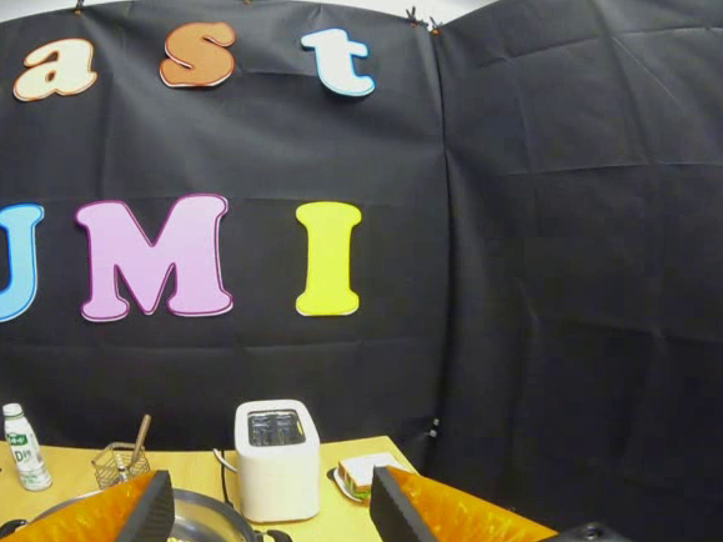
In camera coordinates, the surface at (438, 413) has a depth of 1106 mm.
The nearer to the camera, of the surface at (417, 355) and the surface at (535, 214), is the surface at (535, 214).
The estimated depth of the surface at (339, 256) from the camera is 1005 mm.
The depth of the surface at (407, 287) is 1073 mm.
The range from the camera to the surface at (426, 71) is 1137 mm.
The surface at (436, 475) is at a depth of 1056 mm.
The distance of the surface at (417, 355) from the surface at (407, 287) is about 213 mm.
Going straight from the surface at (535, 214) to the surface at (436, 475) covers 872 mm.
